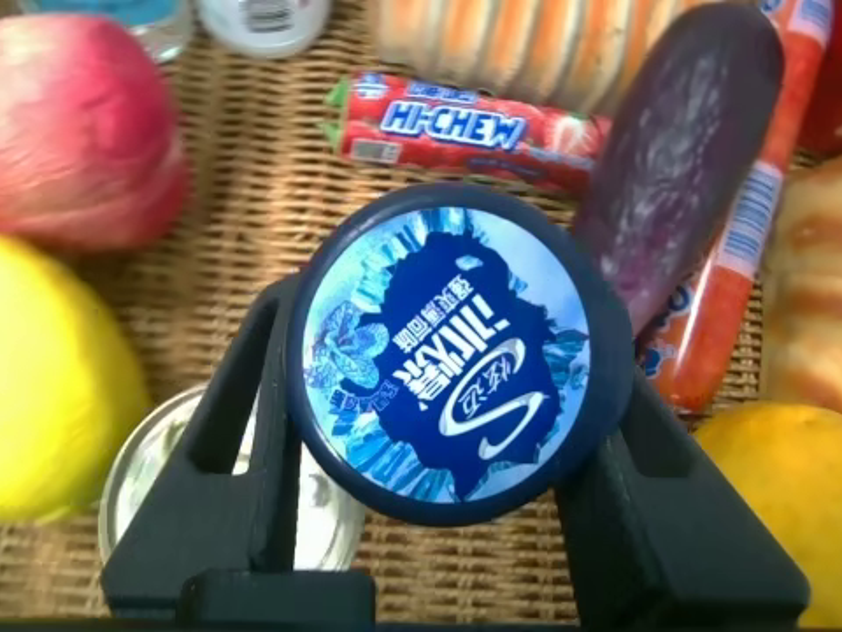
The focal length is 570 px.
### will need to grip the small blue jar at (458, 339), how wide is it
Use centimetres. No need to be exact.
5 centimetres

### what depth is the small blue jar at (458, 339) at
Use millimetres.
89 millimetres

